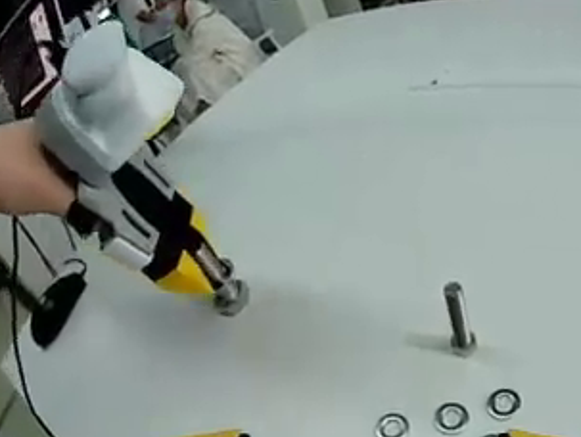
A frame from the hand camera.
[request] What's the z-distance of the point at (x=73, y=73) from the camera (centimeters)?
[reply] 18.3
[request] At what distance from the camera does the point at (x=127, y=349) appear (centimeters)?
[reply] 36.4
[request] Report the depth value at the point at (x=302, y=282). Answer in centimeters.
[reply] 33.0
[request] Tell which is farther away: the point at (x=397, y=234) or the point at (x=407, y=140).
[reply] point at (x=407, y=140)
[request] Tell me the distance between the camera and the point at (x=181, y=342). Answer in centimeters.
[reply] 33.8
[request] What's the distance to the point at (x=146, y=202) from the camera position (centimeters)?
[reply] 29.0
